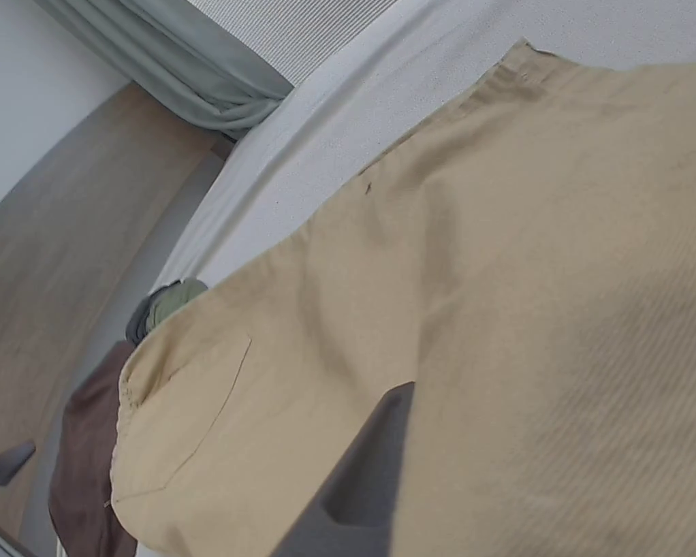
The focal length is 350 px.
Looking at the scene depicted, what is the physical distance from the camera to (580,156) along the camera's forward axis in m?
0.109

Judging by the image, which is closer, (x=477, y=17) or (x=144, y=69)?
(x=477, y=17)

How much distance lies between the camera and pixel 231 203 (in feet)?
2.191

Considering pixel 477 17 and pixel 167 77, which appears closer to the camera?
pixel 477 17

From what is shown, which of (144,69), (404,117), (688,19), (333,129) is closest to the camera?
(688,19)

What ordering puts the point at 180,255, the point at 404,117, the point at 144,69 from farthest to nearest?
the point at 144,69
the point at 180,255
the point at 404,117

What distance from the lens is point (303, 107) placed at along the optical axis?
70.9 cm

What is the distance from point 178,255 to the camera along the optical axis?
842 millimetres

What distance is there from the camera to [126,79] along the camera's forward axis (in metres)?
1.065

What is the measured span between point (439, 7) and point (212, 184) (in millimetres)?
973

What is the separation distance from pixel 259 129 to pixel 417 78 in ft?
3.007

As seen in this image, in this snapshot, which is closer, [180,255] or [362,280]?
[362,280]

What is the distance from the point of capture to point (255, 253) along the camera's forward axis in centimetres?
38.7

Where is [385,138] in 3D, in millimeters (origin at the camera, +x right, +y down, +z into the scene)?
(29, -115, 278)

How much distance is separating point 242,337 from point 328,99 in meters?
0.380

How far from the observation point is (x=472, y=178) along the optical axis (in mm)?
138

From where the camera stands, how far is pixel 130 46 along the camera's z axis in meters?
0.949

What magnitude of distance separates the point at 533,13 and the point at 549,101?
14.1 cm

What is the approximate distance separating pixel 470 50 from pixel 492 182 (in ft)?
0.640

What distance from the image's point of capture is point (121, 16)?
88.4 centimetres

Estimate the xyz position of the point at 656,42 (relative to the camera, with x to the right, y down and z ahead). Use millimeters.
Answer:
(141, -105, 98)

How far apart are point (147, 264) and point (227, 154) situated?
1.707 ft

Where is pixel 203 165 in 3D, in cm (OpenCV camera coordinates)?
(-51.4, -36.8, 117.2)
